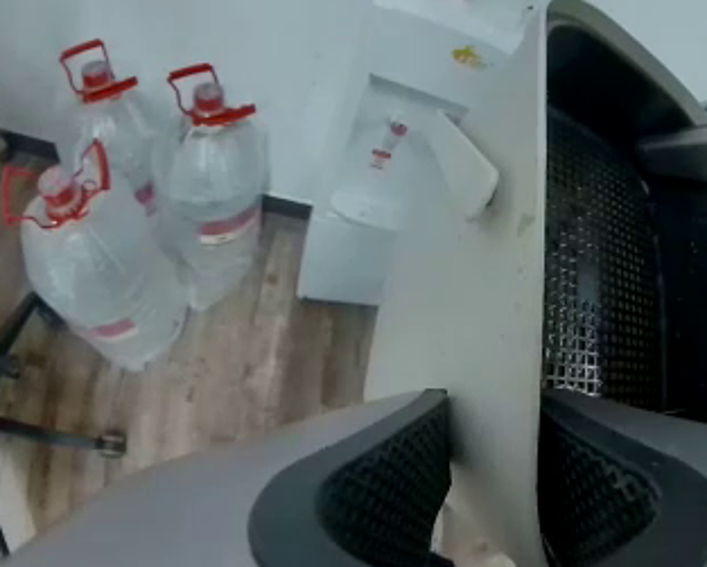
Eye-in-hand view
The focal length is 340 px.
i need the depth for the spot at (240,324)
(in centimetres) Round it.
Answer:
~98 centimetres
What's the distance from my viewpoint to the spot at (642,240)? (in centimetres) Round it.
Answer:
~17 centimetres
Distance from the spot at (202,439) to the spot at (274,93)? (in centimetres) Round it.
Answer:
~84 centimetres
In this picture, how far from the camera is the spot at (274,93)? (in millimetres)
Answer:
~778 millimetres
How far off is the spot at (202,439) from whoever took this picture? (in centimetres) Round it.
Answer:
~85 centimetres
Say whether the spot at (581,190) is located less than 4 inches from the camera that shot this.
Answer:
no
